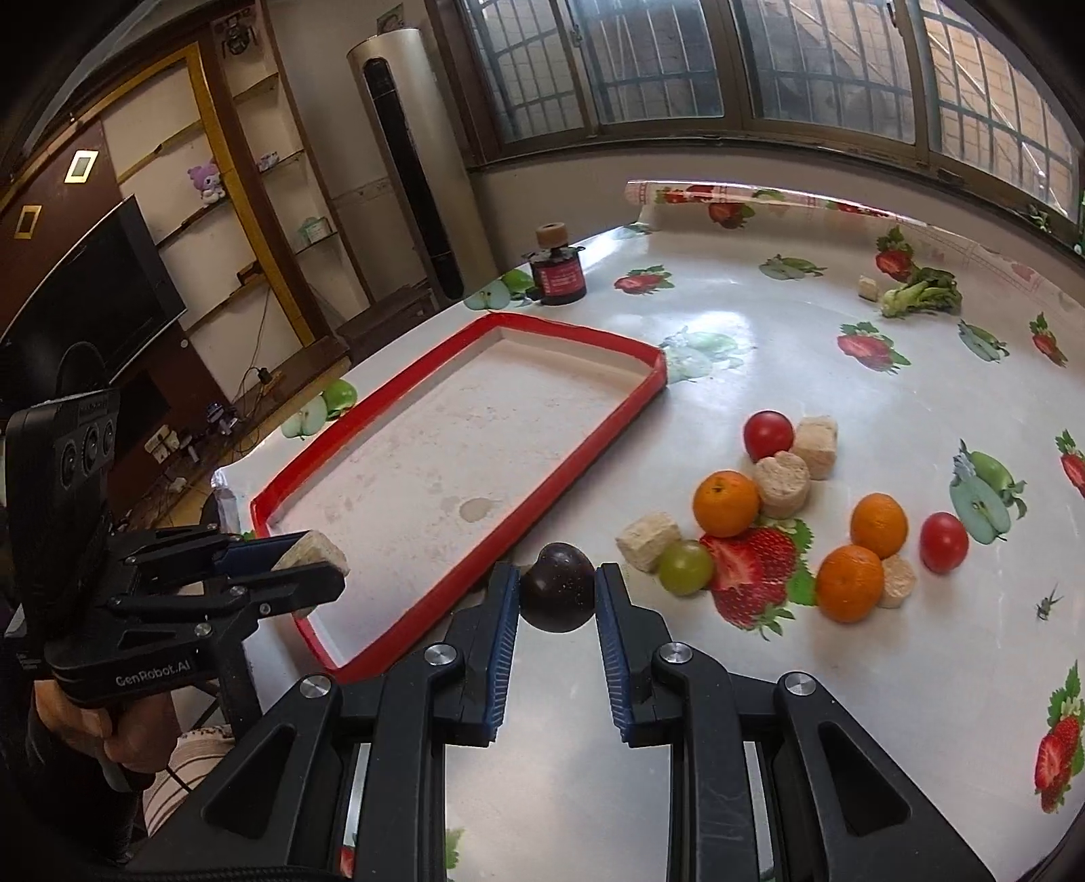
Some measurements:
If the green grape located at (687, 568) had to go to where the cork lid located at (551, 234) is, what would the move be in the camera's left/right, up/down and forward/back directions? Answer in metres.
left 0.065 meters, up 0.296 meters, forward 0.213 meters

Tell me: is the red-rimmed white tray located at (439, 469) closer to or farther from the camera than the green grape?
farther

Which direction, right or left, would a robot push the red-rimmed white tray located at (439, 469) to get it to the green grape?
right

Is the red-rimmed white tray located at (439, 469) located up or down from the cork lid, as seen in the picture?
down

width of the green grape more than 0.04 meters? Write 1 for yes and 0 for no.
0

